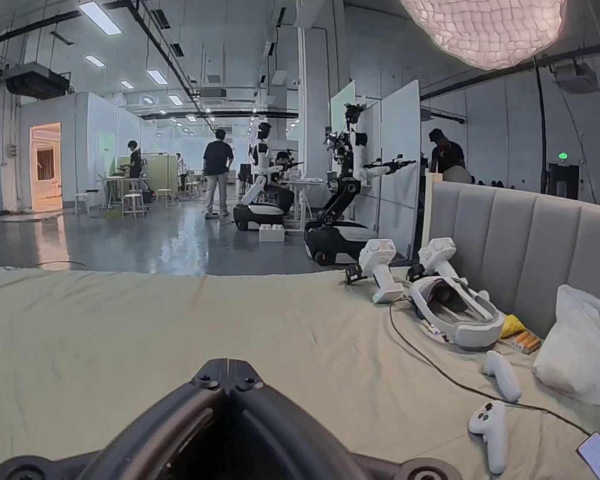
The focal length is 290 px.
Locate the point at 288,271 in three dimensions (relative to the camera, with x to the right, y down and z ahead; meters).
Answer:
(-0.101, 0.278, 2.591)

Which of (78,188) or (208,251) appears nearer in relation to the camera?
(208,251)

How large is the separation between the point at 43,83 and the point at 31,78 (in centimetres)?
38.3

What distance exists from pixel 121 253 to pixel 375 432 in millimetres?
3169

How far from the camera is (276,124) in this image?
6.963 m

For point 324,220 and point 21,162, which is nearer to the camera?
point 324,220

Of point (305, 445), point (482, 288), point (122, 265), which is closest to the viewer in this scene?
point (305, 445)

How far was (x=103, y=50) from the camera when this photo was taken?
490.6 cm

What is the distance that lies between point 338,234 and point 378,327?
78.23 inches

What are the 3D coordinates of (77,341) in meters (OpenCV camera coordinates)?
(-0.464, 0.229, 0.471)

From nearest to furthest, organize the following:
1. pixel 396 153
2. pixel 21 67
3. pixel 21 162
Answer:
pixel 396 153
pixel 21 67
pixel 21 162

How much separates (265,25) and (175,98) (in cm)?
299.8

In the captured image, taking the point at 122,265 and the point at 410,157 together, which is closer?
the point at 122,265

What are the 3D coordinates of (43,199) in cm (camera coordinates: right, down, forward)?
(-624.6, -103.3, 516.8)

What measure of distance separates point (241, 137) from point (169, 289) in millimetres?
6603

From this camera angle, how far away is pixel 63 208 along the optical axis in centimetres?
516.9

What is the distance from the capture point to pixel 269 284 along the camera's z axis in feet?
3.085

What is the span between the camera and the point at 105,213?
483.2 centimetres

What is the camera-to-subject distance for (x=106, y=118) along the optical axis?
5727 millimetres

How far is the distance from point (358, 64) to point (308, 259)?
5.630 meters

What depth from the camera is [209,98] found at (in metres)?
6.697

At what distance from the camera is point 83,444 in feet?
0.827

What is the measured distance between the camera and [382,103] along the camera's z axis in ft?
10.623
